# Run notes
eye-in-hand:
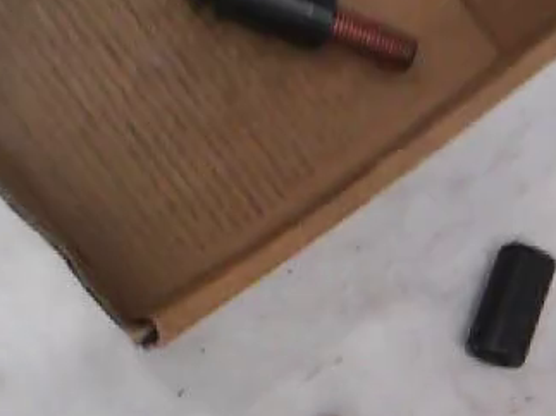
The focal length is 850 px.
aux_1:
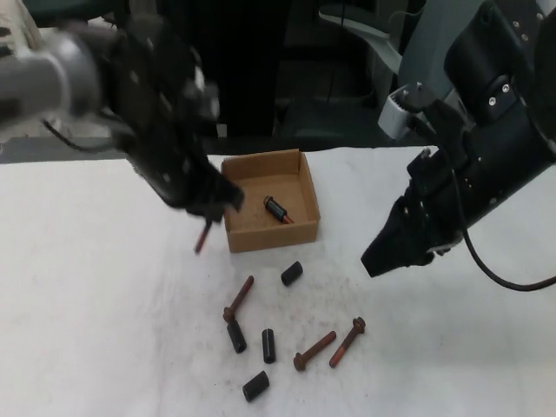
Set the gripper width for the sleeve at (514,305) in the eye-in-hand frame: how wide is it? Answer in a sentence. My estimate is 17 mm.
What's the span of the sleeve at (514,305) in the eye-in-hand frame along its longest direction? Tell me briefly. 36 mm or so.
